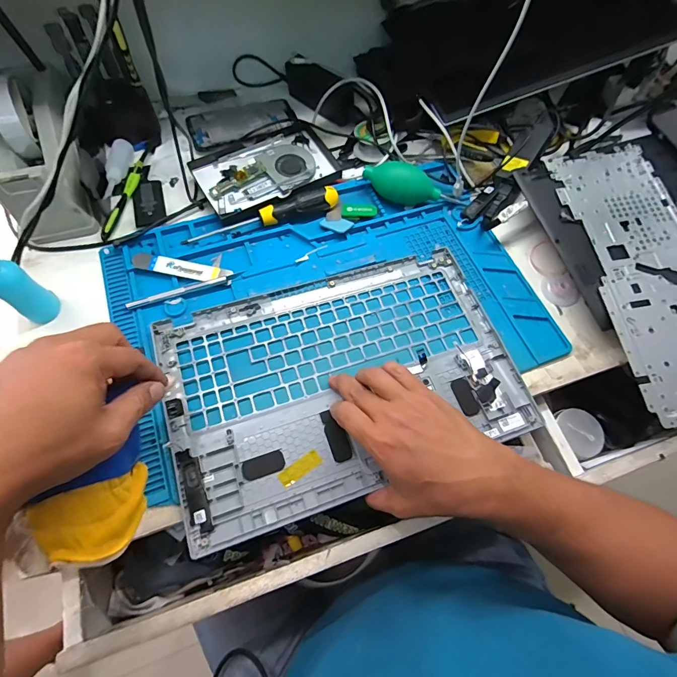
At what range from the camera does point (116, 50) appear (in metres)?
0.455

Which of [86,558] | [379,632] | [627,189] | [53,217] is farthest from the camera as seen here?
[627,189]

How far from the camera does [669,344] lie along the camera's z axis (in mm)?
408

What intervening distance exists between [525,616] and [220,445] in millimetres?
291

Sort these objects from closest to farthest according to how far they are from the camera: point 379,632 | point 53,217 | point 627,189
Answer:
point 379,632, point 53,217, point 627,189

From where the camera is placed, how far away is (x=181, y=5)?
517 mm

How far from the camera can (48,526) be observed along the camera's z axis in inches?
9.88

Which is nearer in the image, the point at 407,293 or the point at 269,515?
the point at 269,515

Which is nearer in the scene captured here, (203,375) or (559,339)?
(203,375)

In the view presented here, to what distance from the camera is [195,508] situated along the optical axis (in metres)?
0.342

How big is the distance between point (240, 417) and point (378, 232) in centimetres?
28.8

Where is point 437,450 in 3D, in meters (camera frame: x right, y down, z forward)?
(0.079, 0.089, 0.303)

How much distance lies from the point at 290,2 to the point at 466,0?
281 mm

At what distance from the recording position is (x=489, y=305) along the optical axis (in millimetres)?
454

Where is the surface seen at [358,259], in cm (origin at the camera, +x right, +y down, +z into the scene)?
(2.5, -9.8, 47.1)

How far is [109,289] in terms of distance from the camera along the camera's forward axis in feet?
1.441

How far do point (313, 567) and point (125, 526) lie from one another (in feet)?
0.557

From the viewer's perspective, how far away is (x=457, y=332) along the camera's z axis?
43.9 cm

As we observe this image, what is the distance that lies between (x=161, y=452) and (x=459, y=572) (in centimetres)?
32.5

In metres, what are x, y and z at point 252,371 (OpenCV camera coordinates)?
(-0.091, 0.036, 0.404)

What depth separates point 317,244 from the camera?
48.0cm

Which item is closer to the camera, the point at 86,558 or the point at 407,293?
the point at 86,558

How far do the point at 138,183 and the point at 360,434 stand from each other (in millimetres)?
438
